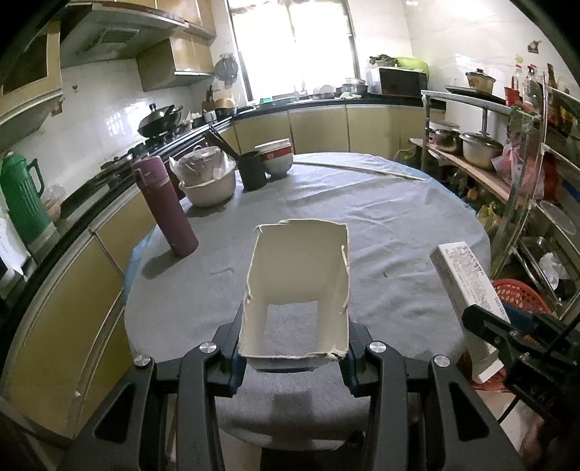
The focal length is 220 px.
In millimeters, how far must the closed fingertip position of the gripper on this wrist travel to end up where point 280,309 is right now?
186

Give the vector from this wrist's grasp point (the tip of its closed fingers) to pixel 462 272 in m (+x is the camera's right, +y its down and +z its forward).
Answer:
(0.138, -0.016, 0.007)

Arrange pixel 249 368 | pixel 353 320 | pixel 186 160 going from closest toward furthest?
pixel 249 368
pixel 353 320
pixel 186 160

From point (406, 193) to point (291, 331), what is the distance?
44.5 cm

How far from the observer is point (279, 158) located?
0.626m

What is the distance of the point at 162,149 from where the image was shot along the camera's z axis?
2.543ft

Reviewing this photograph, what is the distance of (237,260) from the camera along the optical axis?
40.7 centimetres

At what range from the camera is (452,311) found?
0.797 feet

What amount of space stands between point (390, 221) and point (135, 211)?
0.743 metres

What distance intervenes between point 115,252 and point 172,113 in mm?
946

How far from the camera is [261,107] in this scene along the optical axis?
1485mm

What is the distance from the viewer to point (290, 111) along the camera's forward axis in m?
1.408

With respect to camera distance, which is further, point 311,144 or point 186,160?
point 311,144

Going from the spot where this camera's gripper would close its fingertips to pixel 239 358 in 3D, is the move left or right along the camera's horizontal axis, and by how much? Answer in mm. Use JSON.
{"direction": "left", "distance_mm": 19}

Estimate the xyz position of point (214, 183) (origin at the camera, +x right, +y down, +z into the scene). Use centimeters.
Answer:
(-20.0, -17.3, 54.7)

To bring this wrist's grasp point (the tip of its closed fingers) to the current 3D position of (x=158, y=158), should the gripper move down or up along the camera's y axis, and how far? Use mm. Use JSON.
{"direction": "up", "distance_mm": 201}

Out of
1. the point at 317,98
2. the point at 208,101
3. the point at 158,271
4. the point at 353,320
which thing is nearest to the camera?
the point at 353,320

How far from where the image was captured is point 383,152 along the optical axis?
4.996ft

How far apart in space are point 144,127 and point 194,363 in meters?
1.400

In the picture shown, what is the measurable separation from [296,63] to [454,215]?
6.894 ft

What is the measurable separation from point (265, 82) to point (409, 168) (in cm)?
187.7

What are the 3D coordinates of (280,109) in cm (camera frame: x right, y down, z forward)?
(-6.9, -102.2, 140.8)

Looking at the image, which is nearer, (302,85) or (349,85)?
(349,85)

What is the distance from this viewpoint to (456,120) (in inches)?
42.27

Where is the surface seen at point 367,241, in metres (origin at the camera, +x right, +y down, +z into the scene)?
(0.143, -0.014, 0.388)

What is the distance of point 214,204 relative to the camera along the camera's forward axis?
23.63 inches

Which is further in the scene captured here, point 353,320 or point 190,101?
point 190,101
